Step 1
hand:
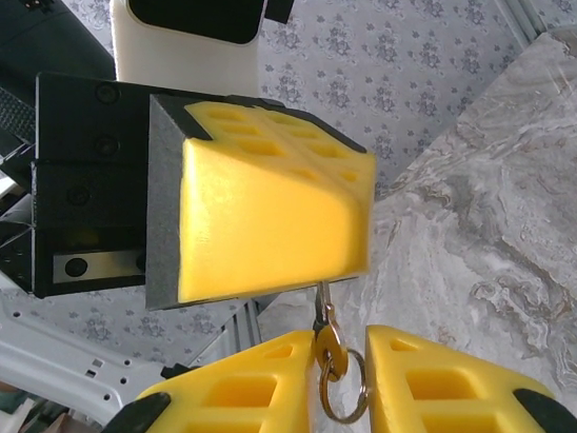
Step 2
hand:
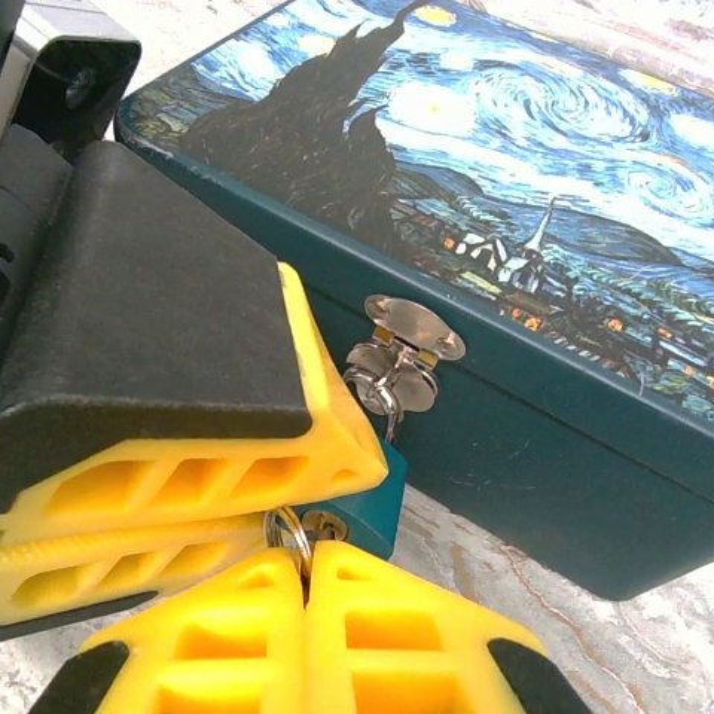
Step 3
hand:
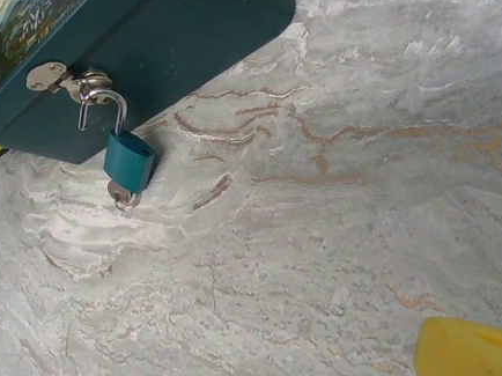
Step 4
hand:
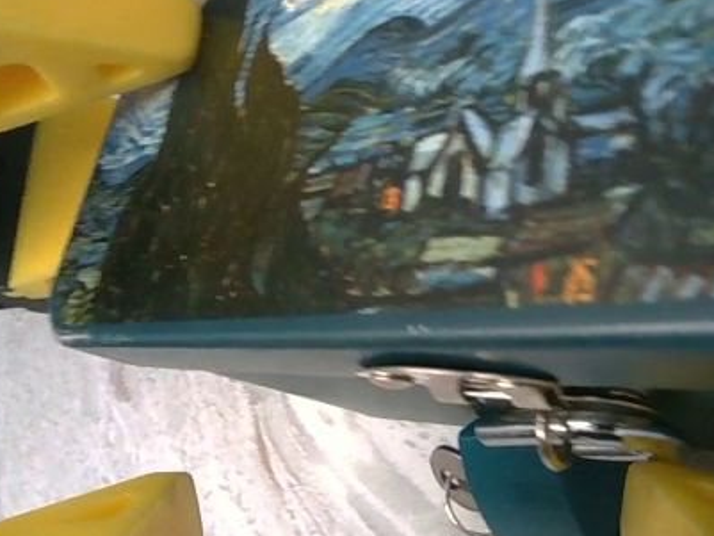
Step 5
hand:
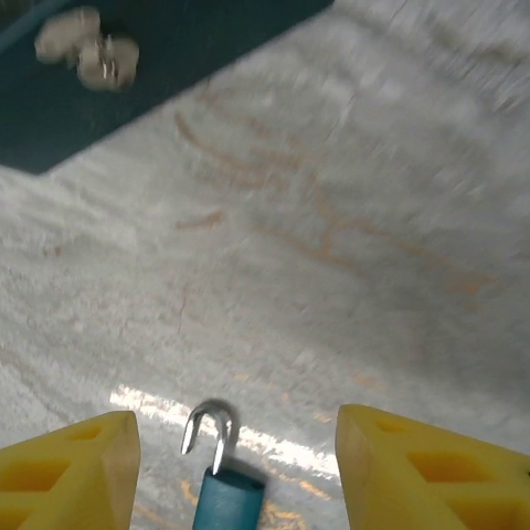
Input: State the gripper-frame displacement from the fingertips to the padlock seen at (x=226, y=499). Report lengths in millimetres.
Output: left by 3mm, down by 79mm, forward by 40mm
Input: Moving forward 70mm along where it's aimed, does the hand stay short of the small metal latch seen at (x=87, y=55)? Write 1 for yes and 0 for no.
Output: 1
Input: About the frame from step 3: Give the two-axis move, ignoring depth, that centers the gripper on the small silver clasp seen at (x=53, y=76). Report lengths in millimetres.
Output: left by 55mm, up by 29mm
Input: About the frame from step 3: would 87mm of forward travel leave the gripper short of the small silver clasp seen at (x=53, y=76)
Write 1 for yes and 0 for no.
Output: 1
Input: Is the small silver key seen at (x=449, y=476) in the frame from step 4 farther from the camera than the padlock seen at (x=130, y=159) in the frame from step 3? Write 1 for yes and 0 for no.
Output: 0
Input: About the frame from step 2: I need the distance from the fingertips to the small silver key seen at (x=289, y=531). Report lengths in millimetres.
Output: 8mm
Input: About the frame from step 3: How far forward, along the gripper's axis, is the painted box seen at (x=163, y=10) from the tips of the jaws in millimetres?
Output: 101mm
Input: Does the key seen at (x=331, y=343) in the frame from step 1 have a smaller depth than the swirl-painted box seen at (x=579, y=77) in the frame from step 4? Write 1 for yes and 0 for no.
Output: 0
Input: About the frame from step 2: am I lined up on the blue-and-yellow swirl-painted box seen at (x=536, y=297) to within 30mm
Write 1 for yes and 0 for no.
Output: 0
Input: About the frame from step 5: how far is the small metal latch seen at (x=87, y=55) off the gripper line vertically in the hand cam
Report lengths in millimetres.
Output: up by 74mm
